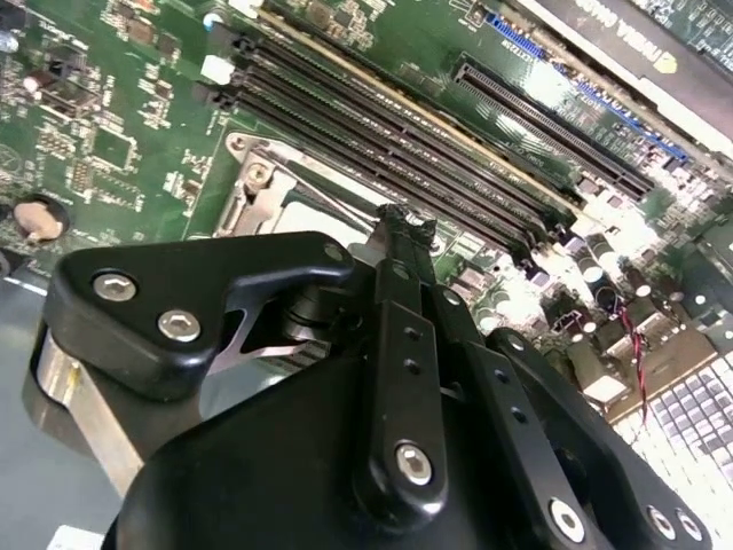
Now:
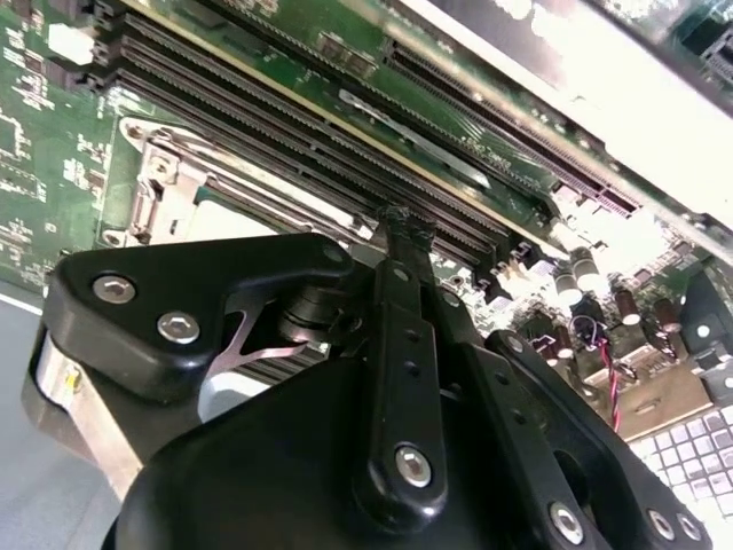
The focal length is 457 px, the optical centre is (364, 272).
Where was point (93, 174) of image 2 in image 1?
[190, 184]
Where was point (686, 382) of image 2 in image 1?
[694, 339]
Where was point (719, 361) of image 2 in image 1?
[718, 317]
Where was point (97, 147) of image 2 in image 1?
[200, 159]
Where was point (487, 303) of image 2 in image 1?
[529, 279]
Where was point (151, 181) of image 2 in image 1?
[245, 187]
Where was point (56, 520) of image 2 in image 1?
hidden
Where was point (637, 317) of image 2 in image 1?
[648, 289]
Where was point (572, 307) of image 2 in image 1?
[593, 285]
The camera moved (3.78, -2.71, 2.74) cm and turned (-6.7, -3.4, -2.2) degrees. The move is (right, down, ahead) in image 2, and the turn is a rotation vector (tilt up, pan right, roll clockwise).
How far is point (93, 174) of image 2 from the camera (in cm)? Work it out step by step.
In image 1: (190, 184)
Lens distortion: small
Without the rotation = (190, 184) rotated by (6.7, 3.4, 2.2) degrees = (220, 123)
Shift in x = 220 - 93 = 127 px
Pixels from centre = 220 - 364 = -144 px
Depth = (focal length * move right - pixels from centre * move ahead) / shift = (457 * 3.78 - (-144) * 2.74) / 127 = (1727.46 - (-394.56)) / 127 = 2122.02 / 127 = 16.7 cm
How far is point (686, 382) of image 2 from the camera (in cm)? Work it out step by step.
In image 1: (694, 339)
Lens distortion: small
Without the rotation = (694, 339) rotated by (6.7, 3.4, 2.2) degrees = (731, 300)
Shift in y = 300 - 382 = -82 px
Pixels from centre = 300 - 272 = 28 px
Depth = (focal length * move down - pixels from centre * move ahead) / shift = (457 * (-2.71) - 28 * 2.74) / (-82) = (-1238.47 - 76.72) / (-82) = -1315.19 / (-82) = 16.0 cm
